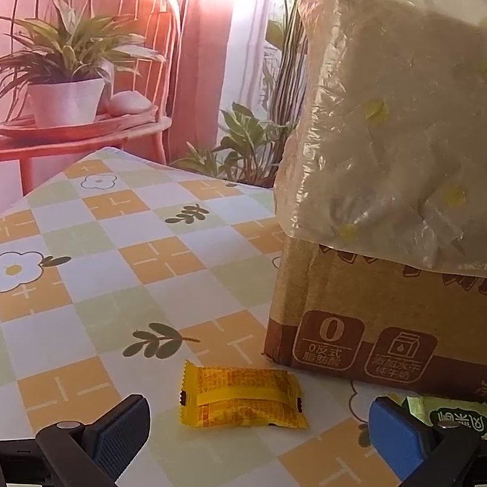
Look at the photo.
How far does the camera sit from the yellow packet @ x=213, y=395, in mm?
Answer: 235 millimeters
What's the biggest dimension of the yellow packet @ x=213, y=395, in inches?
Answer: 2.8 inches
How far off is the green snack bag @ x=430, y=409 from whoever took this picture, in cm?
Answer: 23.2 centimeters
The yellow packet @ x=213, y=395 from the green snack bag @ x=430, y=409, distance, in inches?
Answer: 5.0 inches
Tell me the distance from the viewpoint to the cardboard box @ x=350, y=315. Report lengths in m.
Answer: 0.226 meters
